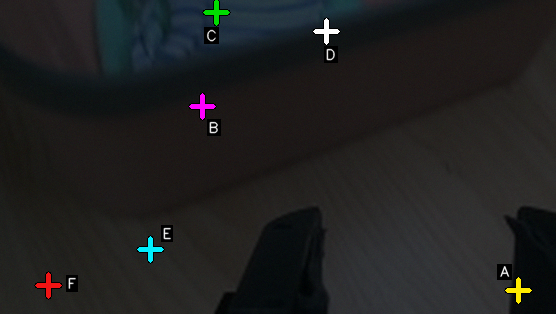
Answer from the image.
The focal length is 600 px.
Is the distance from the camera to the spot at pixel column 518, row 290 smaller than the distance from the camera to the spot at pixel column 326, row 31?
Yes.

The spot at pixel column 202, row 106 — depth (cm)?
~21 centimetres.

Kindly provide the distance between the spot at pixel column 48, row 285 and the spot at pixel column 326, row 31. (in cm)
~14 centimetres.

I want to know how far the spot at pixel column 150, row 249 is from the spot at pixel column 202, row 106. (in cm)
~7 centimetres.

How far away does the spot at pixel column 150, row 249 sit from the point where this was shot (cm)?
~25 centimetres.

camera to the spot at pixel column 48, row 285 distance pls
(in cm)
~24 centimetres.

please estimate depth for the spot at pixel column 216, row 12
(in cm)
~29 centimetres.

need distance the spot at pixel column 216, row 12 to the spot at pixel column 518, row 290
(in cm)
~23 centimetres.

